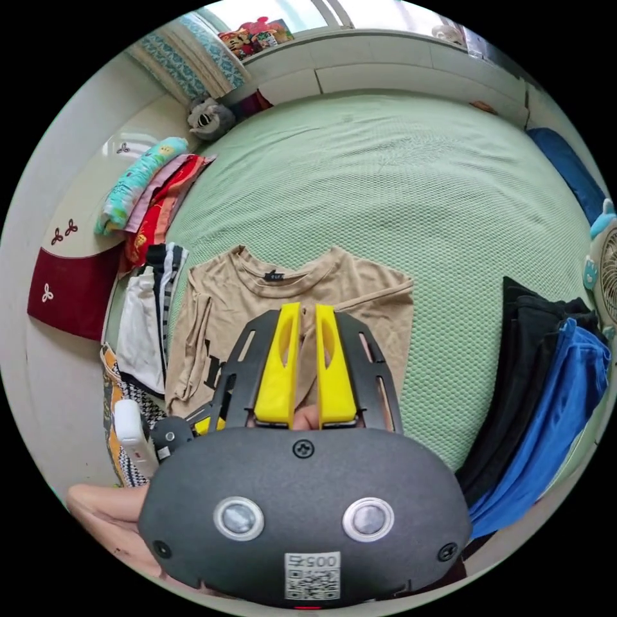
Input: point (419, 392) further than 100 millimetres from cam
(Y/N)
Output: Y.
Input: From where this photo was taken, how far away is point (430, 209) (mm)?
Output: 216 millimetres.
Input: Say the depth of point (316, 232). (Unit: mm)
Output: 271 millimetres.
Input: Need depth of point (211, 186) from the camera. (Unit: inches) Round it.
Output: 19 inches.
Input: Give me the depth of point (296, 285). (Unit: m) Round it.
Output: 0.25 metres.
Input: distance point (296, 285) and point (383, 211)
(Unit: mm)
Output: 179 millimetres.
